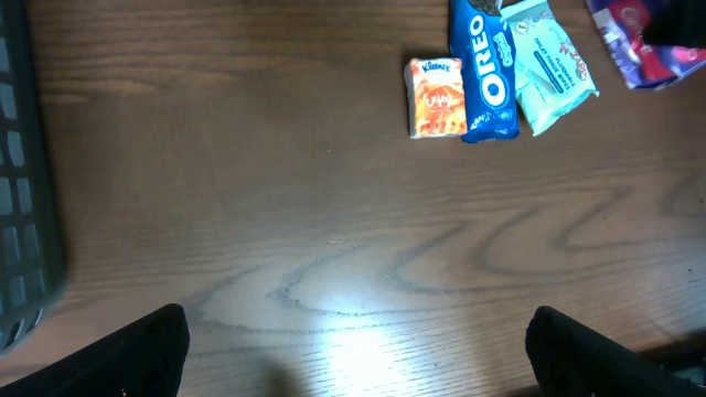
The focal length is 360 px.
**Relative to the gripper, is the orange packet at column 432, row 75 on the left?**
No.

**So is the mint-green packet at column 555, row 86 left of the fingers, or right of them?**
Right.

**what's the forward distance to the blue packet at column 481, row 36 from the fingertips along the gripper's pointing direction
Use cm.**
About 30.4 cm.

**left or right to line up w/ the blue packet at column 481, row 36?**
Right.

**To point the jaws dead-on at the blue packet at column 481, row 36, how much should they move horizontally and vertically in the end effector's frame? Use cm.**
12.1 cm to the right, 6.2 cm up.

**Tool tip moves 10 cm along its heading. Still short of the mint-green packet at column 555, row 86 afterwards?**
Yes.

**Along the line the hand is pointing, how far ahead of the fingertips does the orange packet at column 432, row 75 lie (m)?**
About 0.282 m.

